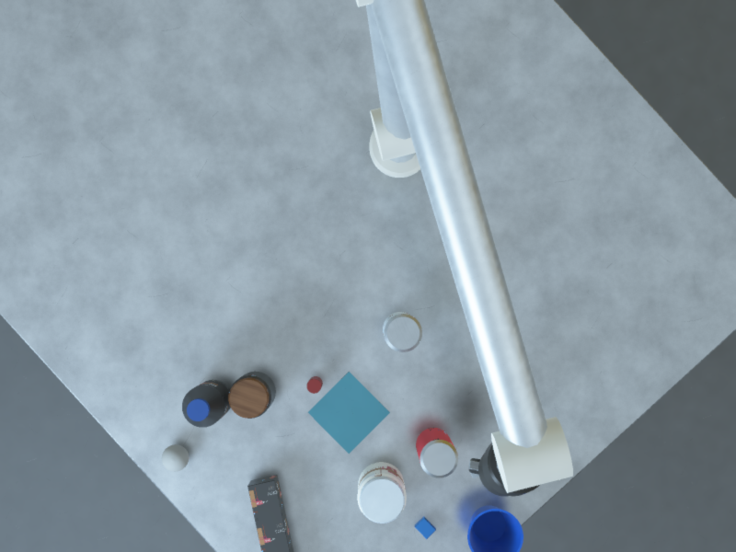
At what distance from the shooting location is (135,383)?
63.09 inches

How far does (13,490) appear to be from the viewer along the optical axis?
2249 mm

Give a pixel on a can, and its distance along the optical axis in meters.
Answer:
(402,331), 1.469 meters

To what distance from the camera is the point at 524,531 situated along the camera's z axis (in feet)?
7.38

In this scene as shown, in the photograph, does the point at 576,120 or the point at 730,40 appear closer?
the point at 576,120

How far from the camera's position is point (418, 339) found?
1.47 metres

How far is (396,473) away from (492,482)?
294 millimetres

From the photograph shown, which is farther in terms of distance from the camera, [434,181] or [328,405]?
[328,405]

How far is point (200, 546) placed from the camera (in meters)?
2.25

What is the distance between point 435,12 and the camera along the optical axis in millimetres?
1608

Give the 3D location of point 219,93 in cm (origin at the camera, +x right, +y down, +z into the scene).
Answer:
(-22.4, -27.5, 160.7)

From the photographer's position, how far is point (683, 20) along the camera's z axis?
226.0 centimetres

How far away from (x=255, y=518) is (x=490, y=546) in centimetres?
34.9

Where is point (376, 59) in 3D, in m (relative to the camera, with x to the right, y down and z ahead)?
(0.010, -0.246, 1.213)

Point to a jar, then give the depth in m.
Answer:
(251,395), 1.503 m

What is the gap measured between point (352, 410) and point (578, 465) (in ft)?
1.14

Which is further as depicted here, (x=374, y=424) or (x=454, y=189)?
(x=374, y=424)

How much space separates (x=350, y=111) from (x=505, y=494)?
63.2cm

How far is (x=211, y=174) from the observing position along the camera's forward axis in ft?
5.27
